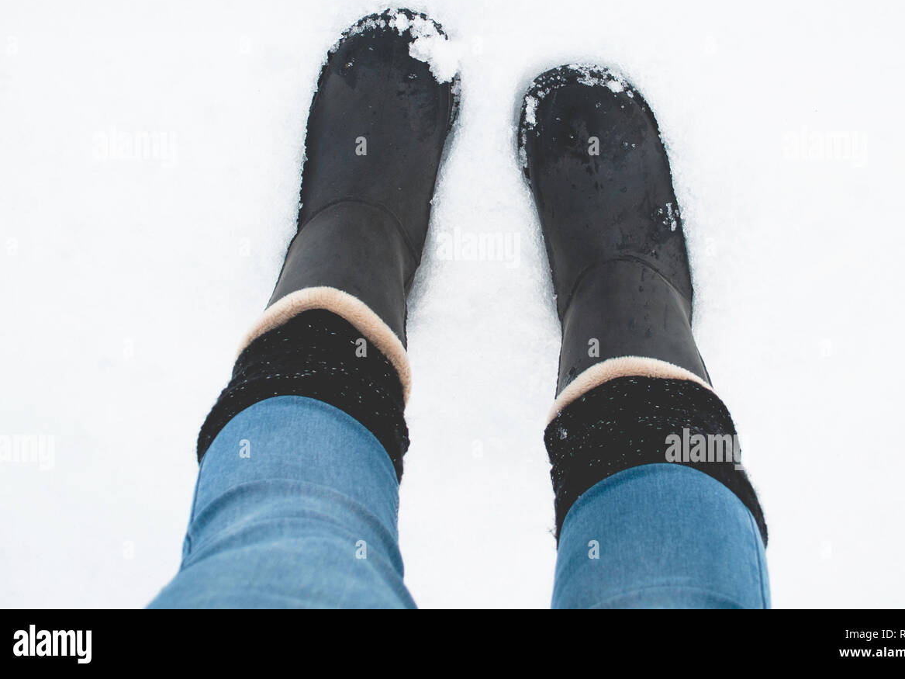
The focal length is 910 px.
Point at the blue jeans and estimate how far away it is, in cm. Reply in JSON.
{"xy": [347, 528], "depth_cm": 51.9}
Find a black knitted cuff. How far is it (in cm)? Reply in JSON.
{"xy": [644, 438], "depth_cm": 57.3}
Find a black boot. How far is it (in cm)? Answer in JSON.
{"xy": [616, 283], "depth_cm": 76.1}
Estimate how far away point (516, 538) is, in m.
0.867
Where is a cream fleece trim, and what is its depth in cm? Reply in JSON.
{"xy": [343, 311], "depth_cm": 62.8}
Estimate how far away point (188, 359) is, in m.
0.838
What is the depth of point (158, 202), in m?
0.819
